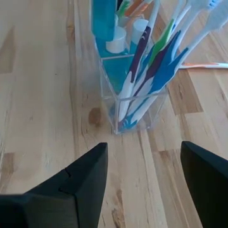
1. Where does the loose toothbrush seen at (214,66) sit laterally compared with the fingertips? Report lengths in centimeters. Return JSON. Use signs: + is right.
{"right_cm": 13.0}
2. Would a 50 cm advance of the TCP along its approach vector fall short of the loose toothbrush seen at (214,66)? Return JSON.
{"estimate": false}
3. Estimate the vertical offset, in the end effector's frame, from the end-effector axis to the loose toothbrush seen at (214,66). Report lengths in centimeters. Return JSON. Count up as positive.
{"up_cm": 1.0}
